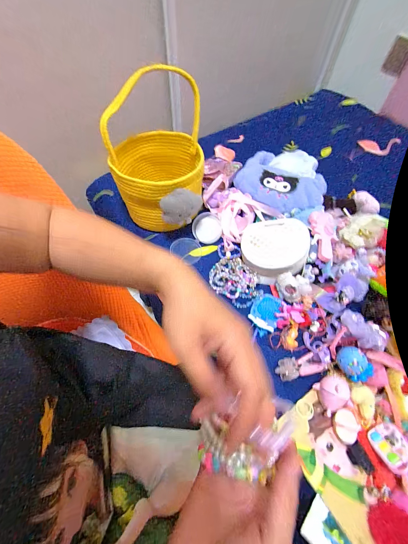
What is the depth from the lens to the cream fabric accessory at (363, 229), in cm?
55.2
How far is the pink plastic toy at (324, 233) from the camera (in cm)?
56.0
